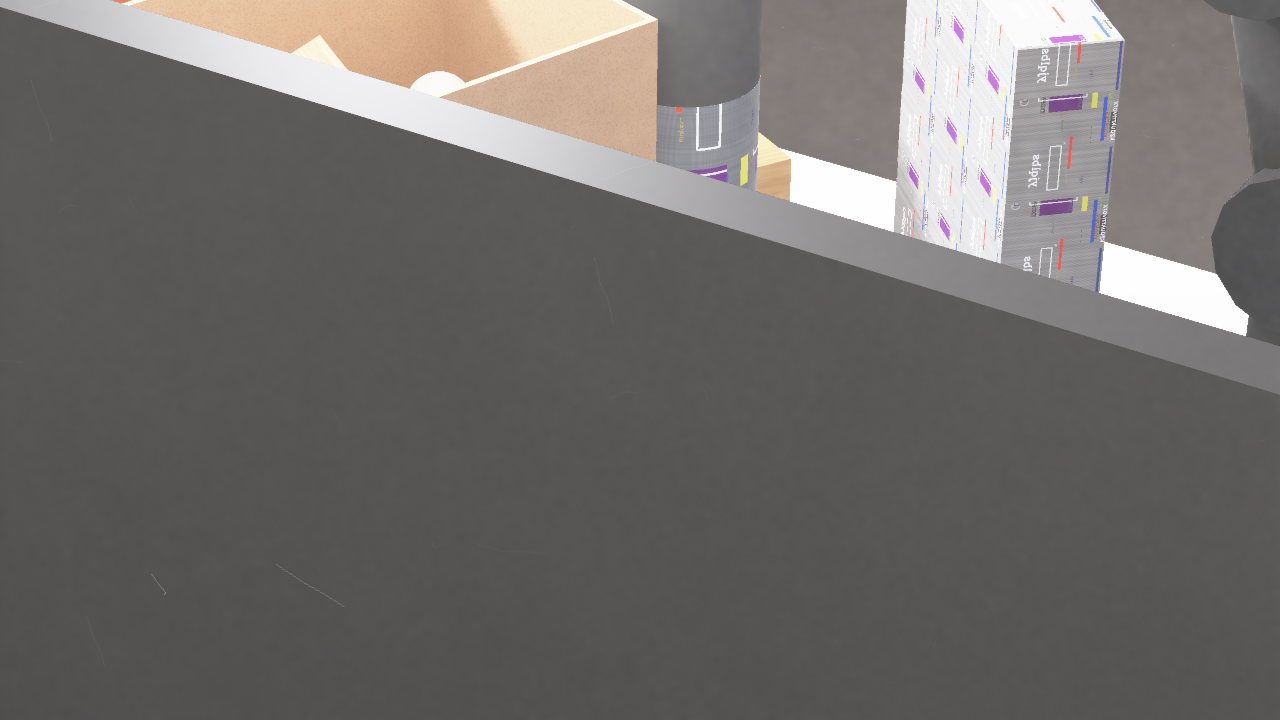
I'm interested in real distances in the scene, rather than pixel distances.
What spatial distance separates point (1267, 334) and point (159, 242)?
33.48 inches

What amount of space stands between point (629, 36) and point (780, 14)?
2.64m

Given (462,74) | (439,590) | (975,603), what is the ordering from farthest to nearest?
(462,74) > (439,590) > (975,603)

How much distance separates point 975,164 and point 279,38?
0.44 metres

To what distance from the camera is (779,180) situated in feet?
6.42

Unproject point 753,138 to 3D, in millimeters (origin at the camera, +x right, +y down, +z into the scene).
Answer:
(66, -129, 1824)

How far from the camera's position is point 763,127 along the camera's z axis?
404.8 centimetres

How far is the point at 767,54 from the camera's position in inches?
166.45

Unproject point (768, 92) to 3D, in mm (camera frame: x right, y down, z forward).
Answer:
(169, -352, 4132)

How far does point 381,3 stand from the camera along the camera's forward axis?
185.8cm

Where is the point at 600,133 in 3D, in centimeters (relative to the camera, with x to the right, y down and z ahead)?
(-2.2, -12.5, 173.9)

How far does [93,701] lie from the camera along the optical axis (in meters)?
1.01

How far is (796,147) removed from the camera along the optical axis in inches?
157.58

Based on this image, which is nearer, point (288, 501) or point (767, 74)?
point (288, 501)

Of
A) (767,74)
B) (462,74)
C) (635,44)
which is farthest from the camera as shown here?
(767,74)

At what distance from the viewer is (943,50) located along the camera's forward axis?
1659mm

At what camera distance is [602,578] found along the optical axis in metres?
0.86

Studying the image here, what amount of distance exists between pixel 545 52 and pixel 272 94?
0.98m

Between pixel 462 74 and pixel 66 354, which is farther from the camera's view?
pixel 462 74

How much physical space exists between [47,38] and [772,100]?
10.699 ft

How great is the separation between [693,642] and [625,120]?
91.9 centimetres

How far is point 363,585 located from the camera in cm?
91.4

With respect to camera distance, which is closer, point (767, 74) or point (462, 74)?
point (462, 74)
